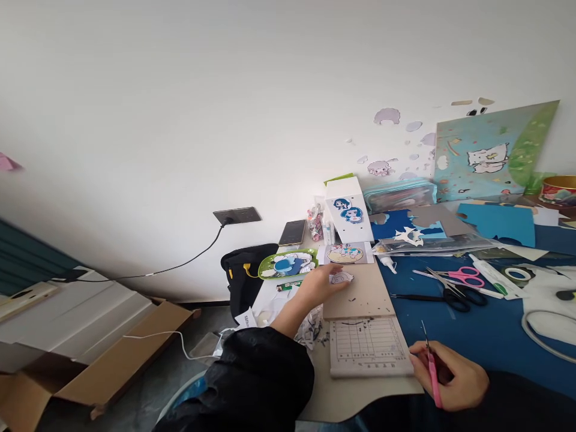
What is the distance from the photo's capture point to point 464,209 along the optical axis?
0.464 m

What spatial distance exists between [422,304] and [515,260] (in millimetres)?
273

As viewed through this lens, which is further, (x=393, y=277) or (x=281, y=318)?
(x=393, y=277)

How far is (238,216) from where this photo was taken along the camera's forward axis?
2.796ft

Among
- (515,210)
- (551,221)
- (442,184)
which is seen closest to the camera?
(551,221)

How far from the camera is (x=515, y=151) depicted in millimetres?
430

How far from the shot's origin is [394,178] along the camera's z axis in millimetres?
577

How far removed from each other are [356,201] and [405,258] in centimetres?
23.1

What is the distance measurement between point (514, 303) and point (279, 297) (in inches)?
18.26

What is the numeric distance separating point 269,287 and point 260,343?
240 mm

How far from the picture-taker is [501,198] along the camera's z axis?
0.517 metres

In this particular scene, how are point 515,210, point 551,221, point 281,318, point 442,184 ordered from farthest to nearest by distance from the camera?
1. point 442,184
2. point 515,210
3. point 551,221
4. point 281,318

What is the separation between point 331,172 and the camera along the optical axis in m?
0.605

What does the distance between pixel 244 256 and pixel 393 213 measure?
632 mm

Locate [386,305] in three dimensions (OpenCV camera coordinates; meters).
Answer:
(0.187, 0.227, 0.338)

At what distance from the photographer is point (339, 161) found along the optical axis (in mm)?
580

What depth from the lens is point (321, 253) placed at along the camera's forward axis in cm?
51.9

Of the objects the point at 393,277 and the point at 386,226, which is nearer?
the point at 393,277

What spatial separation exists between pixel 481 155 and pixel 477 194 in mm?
169

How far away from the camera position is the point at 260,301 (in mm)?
472

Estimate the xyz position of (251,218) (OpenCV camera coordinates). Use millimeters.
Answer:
(-147, 13, 848)

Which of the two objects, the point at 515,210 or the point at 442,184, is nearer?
the point at 515,210

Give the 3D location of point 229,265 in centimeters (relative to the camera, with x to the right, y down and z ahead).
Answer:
(-24.7, 28.7, 89.6)
